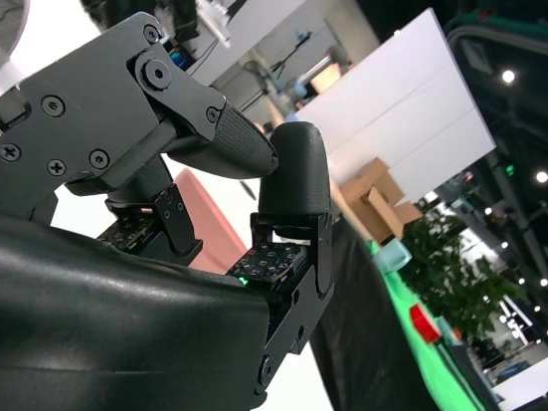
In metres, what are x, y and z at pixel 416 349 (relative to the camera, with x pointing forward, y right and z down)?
(0.913, 0.335, 0.340)

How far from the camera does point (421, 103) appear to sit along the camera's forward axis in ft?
7.956

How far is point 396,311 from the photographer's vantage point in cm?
101.3

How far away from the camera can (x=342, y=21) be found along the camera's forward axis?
14.643 feet

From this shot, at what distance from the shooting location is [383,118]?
8.021 feet

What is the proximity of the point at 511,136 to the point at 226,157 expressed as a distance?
5083 millimetres

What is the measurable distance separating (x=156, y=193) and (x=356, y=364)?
980 millimetres

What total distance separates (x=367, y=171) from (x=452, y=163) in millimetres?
629

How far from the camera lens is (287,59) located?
4.381 m

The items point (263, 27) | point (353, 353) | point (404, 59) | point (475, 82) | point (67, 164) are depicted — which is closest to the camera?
point (67, 164)

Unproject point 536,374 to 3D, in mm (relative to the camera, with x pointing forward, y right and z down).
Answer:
(1918, 1313, 846)

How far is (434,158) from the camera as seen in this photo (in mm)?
2586

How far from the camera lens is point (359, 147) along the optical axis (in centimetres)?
250.9

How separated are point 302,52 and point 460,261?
2.738 metres

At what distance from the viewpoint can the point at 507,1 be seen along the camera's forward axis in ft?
11.378

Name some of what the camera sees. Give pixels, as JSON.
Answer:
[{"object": "pink bowls", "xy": [210, 227]}]

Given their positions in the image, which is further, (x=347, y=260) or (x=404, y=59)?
(x=404, y=59)

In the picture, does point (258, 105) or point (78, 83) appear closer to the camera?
point (78, 83)
